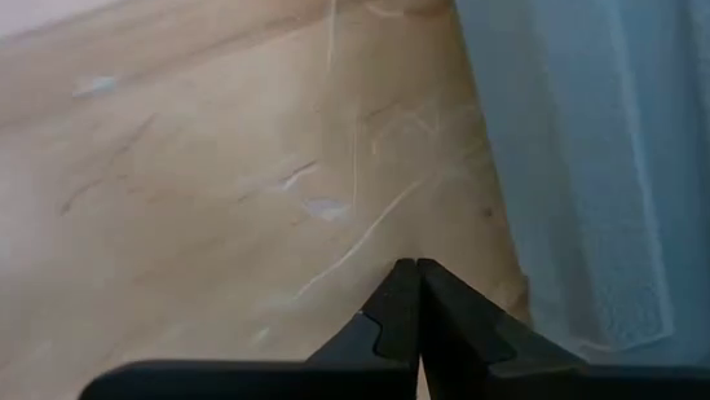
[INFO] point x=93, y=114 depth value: 77 millimeters
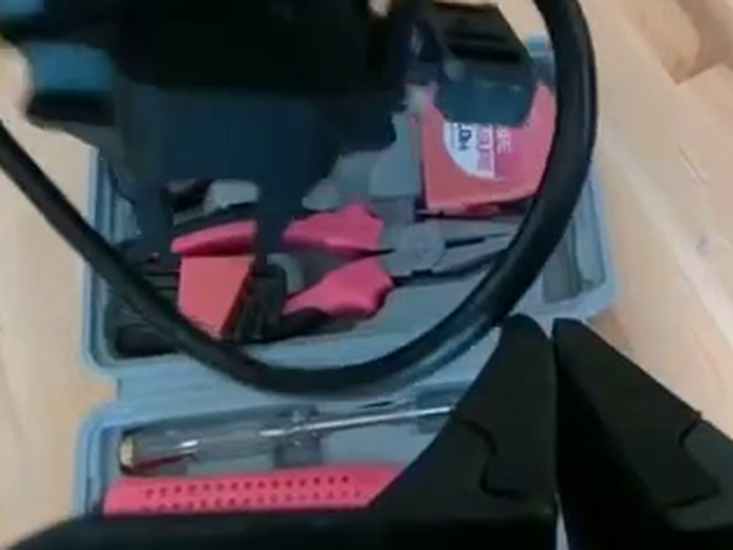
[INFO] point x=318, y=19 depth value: 159 millimeters
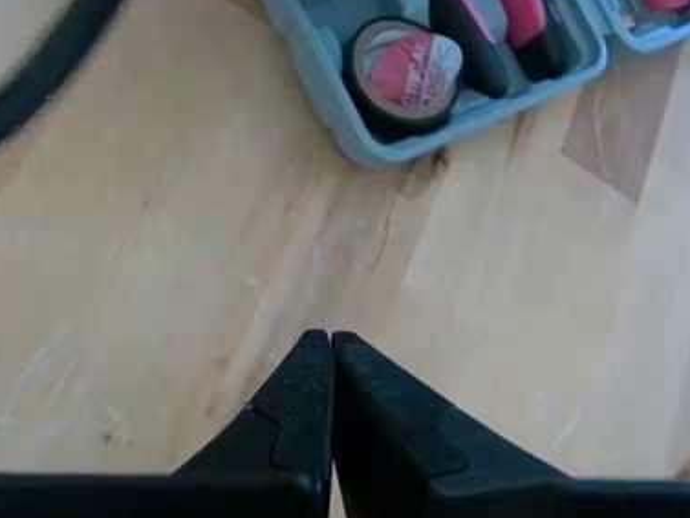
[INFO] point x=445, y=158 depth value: 242 millimeters
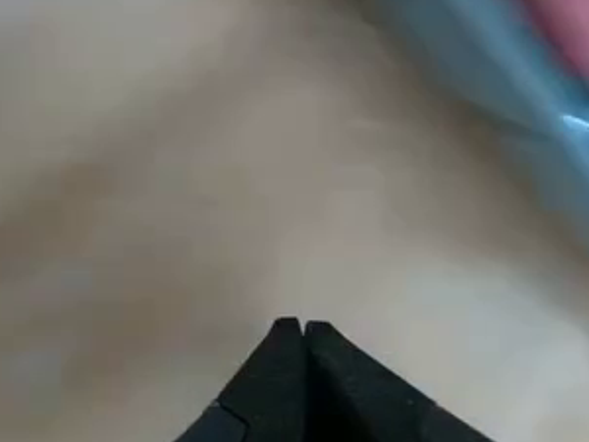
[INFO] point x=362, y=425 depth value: 69 millimeters
